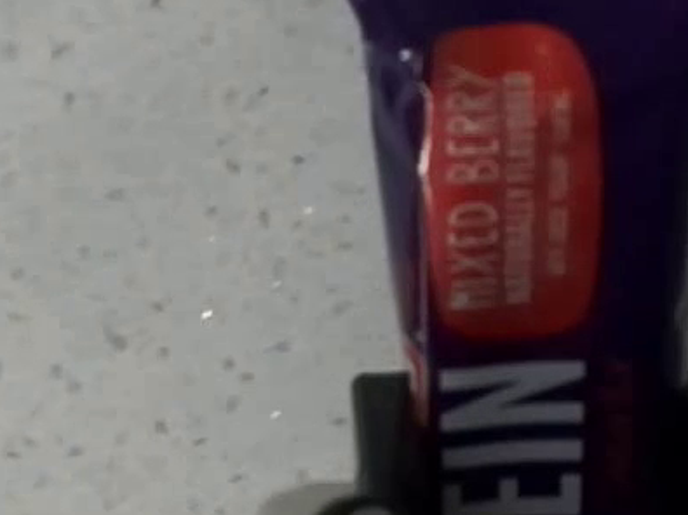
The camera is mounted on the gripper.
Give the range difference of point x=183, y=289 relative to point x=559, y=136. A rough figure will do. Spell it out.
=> one hundred five millimetres
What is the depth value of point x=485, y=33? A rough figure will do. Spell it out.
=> one hundred thirty millimetres
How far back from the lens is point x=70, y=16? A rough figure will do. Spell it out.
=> two hundred twenty millimetres
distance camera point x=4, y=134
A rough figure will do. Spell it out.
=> two hundred twenty-six millimetres
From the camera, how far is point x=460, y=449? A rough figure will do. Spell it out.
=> one hundred forty-six millimetres
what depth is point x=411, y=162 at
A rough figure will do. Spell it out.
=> one hundred thirty-six millimetres
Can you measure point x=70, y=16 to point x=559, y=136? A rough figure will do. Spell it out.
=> one hundred fifteen millimetres
